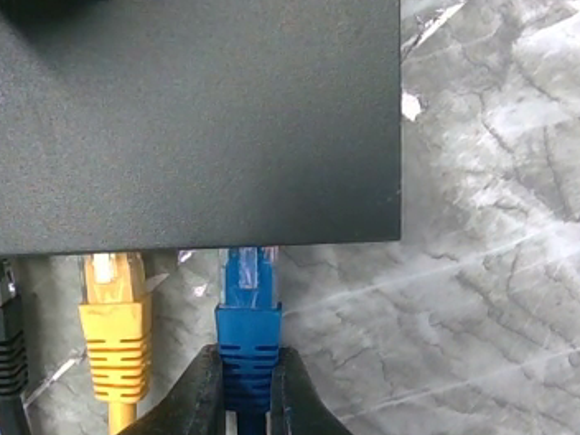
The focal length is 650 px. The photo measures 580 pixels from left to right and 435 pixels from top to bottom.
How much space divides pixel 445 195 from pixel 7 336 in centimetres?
10.0

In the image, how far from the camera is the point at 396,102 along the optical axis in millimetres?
114

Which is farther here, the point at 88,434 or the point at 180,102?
the point at 88,434

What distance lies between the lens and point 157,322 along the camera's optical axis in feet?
0.484

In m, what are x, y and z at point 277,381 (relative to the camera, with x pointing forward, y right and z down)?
(0.117, -0.002, 0.030)

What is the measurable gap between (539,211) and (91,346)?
100mm

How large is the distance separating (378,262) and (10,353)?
8.3 centimetres

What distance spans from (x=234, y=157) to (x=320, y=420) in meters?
0.048

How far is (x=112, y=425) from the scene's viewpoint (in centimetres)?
13.9

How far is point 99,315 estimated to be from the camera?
0.427ft

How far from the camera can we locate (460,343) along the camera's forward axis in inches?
5.81

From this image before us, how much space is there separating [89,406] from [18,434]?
1.7 centimetres

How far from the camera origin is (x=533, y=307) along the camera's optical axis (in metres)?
0.146

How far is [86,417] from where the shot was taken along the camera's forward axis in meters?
0.151

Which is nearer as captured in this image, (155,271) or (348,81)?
(348,81)

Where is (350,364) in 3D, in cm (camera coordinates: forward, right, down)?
(14.9, 1.4, 3.4)

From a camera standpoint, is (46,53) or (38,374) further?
(38,374)

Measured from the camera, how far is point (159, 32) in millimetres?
112

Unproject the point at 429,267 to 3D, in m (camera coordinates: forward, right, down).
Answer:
(0.145, 0.031, 0.011)

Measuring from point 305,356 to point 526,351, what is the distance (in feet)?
0.166

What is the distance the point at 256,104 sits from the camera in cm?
11.4
